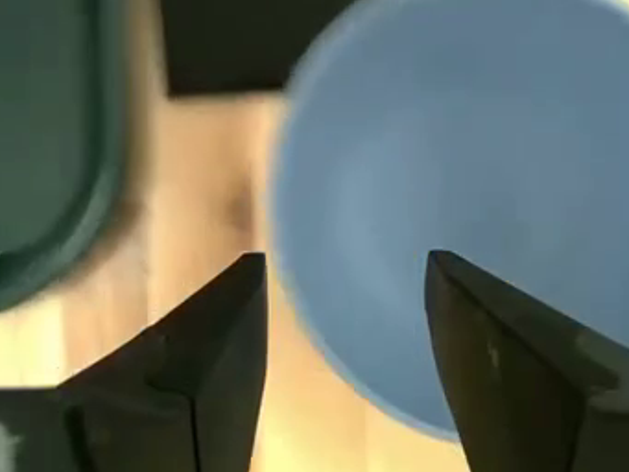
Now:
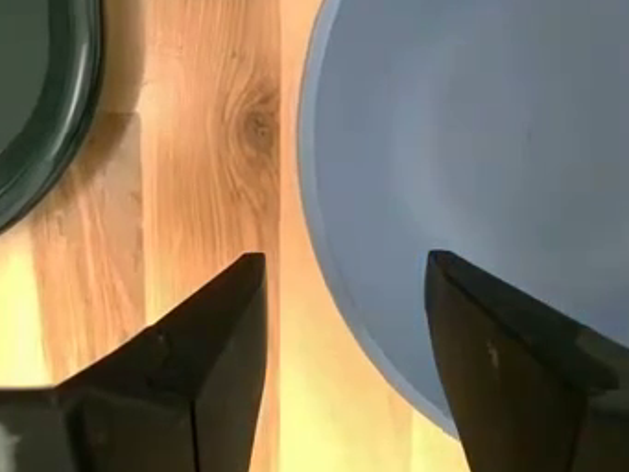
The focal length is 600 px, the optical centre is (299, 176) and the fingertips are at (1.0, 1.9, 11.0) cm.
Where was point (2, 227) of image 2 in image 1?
[49, 285]
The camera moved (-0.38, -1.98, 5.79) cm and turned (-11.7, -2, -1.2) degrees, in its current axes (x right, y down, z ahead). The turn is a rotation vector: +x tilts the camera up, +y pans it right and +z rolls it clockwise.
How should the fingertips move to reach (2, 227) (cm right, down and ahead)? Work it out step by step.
Same point in image 1: (49, 285)
Lens distortion: small
With the camera's turn undone = (49, 285) rotated by (11.7, 2, 1.2) degrees = (76, 156)
Parallax in x = 76 - 2 = 74 px
Pixels from centre = 76 - 299 = -223 px
Depth = (focal length * move right - pixels from centre * move ahead) / parallax = (600 * (-0.38) - (-223) * 5.79) / 74 = (-228 - (-1291.17)) / 74 = 1063.17 / 74 = 14.4 cm
Right of the camera = (x - centre x) * depth / focal length = (2 - 299) * 14.4 / 600 = -7.1 cm
Down from the camera = (y - centre y) * depth / focal length = (227 - 176) * 14.4 / 600 = 1.2 cm
Offset = (right, down, depth) - fingertips = (-7.1, 1.2, 14.4) - (1.0, 1.9, 11.0) = (-8.1, -0.7, 3.4) cm
Is that point where the fingertips would close? no
